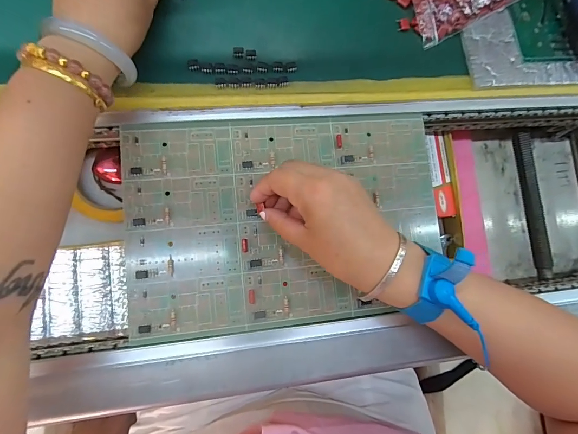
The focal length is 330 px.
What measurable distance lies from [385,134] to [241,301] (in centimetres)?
21.1

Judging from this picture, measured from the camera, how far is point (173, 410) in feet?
1.327

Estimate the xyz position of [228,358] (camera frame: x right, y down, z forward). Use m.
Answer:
(-0.050, 0.117, 0.271)

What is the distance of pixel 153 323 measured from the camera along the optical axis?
27.4cm

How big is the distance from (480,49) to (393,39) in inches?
3.46

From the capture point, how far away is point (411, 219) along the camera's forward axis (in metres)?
0.318

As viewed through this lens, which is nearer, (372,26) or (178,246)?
(178,246)

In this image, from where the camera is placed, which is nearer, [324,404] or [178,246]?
[178,246]

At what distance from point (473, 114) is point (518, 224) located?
19.7 cm

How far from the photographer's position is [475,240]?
43.0 cm

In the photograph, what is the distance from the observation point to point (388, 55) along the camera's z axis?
12.76 inches

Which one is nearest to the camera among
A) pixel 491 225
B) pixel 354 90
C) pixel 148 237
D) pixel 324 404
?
pixel 148 237

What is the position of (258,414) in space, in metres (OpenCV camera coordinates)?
(-0.035, 0.225, 0.375)

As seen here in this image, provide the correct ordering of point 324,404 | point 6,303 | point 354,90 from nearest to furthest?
point 6,303 → point 354,90 → point 324,404

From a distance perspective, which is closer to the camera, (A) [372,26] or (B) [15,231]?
(B) [15,231]

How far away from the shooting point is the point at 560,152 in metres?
0.465

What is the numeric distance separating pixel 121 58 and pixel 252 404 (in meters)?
0.380

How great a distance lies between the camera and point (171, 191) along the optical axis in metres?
0.289

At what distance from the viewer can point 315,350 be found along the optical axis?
11.00 inches

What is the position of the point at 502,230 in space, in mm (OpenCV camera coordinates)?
(293, 18, 451)

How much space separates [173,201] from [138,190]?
30 mm

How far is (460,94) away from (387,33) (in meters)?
0.094

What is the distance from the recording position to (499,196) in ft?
1.490
